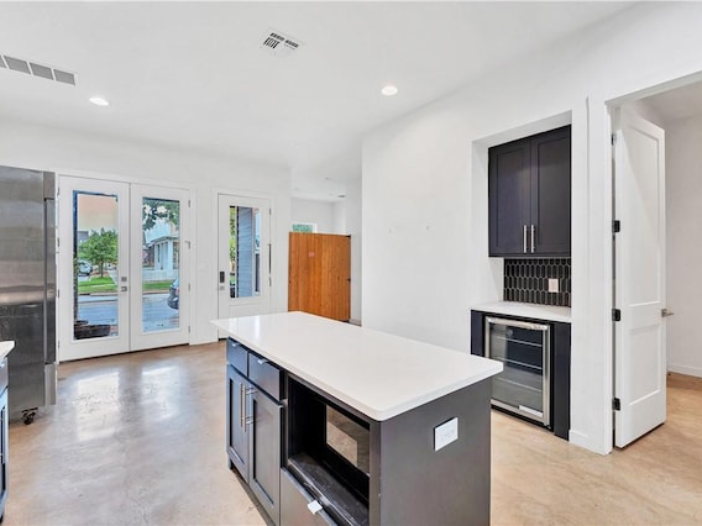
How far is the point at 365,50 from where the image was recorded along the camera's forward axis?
2772mm

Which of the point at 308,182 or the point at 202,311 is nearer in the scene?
the point at 202,311

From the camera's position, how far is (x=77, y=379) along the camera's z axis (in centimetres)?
401

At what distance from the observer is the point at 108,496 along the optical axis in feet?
6.73

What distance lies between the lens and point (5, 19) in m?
2.47

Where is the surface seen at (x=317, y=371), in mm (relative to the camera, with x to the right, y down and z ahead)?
(-135, 435, 1415)

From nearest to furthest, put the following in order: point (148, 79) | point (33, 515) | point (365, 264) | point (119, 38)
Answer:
1. point (33, 515)
2. point (119, 38)
3. point (148, 79)
4. point (365, 264)

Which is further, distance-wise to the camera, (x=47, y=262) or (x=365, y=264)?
(x=365, y=264)

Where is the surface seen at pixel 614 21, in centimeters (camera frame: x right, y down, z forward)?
(178, -163, 234)

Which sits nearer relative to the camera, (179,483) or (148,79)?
(179,483)

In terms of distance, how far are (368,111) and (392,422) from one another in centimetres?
358

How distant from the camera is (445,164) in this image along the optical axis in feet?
11.6

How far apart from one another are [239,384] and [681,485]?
2.69 m

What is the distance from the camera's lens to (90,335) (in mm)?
4817

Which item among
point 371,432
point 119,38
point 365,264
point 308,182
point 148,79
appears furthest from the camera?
point 308,182

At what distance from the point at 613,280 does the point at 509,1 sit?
200cm

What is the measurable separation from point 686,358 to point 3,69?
7.54 metres

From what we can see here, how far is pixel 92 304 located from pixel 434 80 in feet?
16.7

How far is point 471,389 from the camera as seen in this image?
4.62ft

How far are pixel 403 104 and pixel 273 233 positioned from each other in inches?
134

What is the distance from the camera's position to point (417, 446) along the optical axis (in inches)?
48.1

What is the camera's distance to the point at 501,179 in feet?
10.8

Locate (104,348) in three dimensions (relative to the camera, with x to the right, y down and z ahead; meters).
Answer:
(-3.39, 1.18, 4.90)
